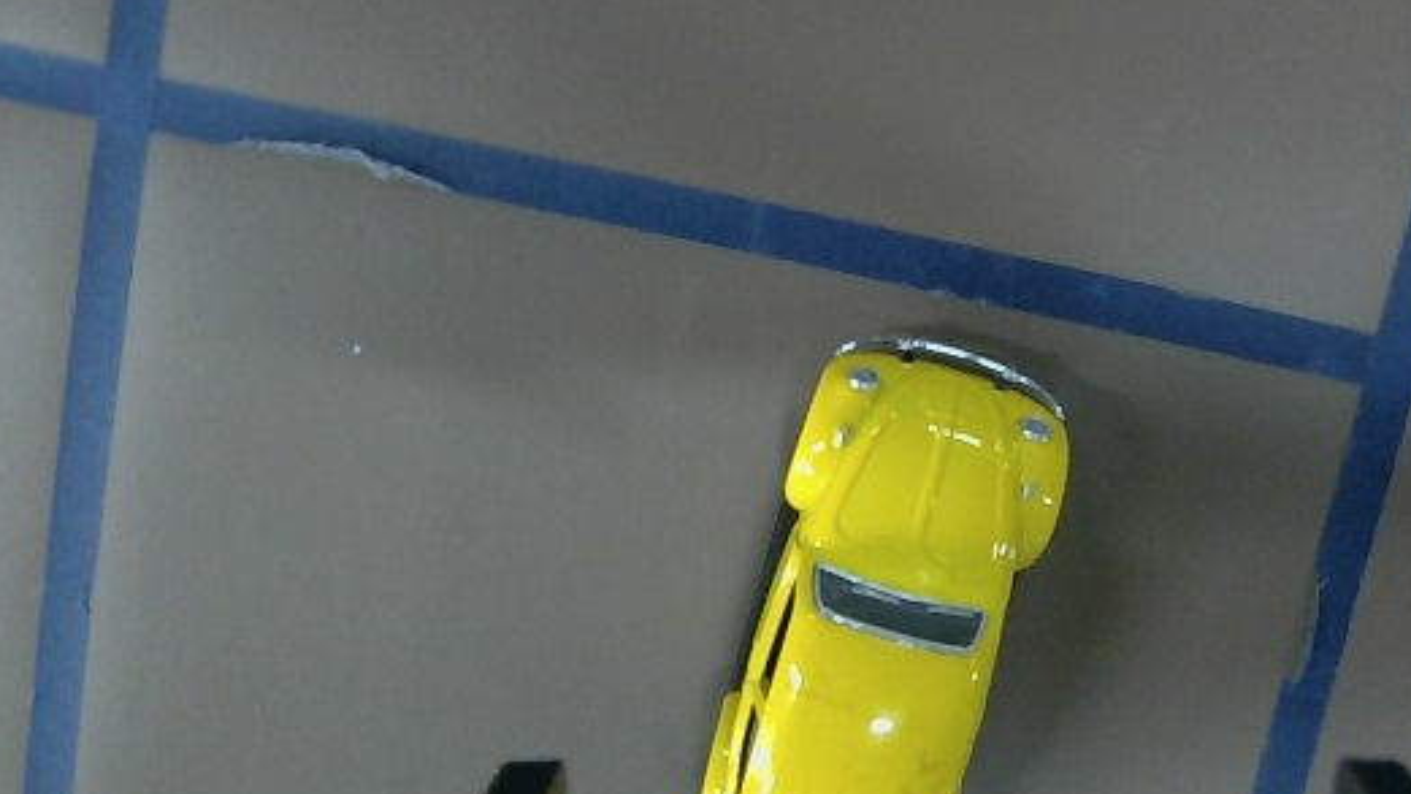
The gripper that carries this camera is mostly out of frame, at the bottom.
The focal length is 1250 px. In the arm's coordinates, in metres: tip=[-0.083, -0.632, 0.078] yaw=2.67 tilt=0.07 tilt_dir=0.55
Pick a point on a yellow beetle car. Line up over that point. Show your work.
Yellow beetle car: at (924, 486)
Spot straight below the gripper: (929, 642)
Error right in the image ≈ -0.001 m
Error up in the image ≈ 0.025 m
Image right, in the arm's axes = (cos(yaw), sin(yaw)) = (cos(2.67), sin(2.67)) = (-0.891, 0.454)
Image up, in the arm's axes = (-sin(yaw), cos(yaw)) = (-0.454, -0.891)
Move = error right × image right + error up × image up = -0.001 × (-0.891, 0.454) + 0.025 × (-0.454, -0.891) = (-0.010, -0.023) m
New position = tip + move = (-0.083, -0.632) + (-0.010, -0.023) = (-0.093, -0.655) m
Distance to move = √((-0.010)² + (-0.023)²) = 0.025 m
Lined up before moving (within 0.02 m)? 0.025 ≥ 0.02, so no
